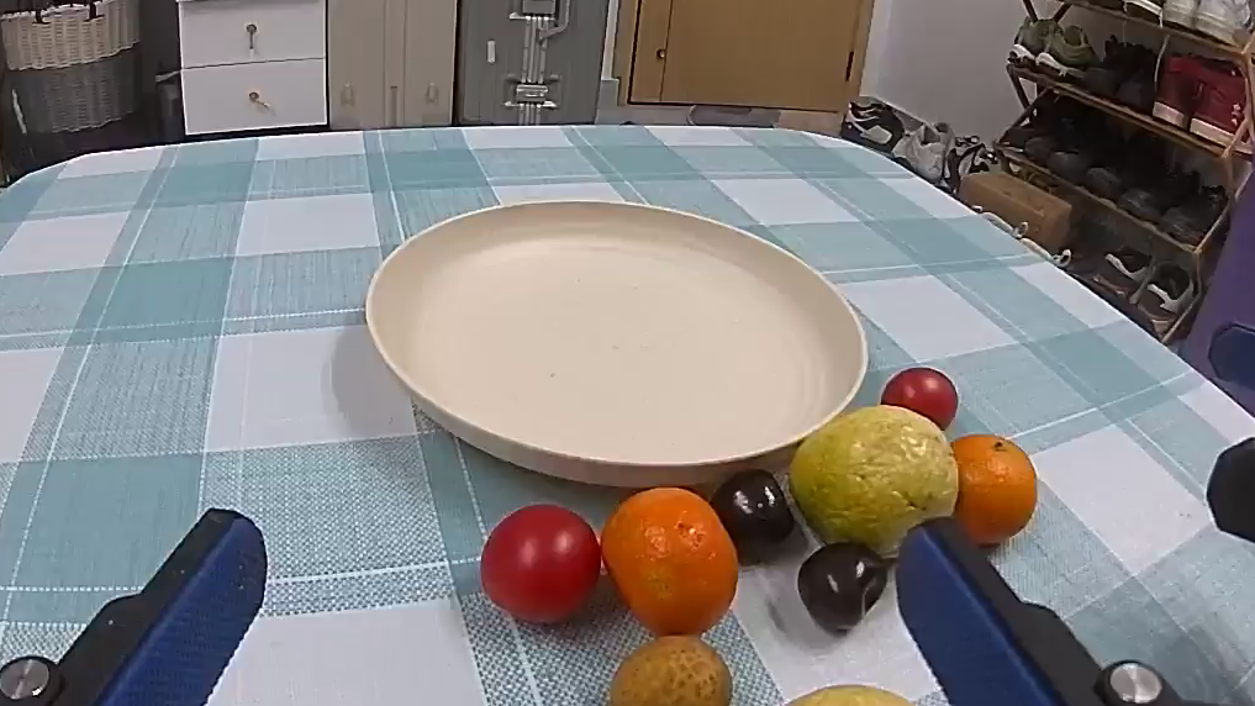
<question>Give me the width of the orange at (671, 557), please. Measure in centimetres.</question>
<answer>3.0</answer>
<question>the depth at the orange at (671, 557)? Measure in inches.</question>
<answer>6.8</answer>
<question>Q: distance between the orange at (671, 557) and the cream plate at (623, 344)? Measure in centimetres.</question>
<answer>14.6</answer>
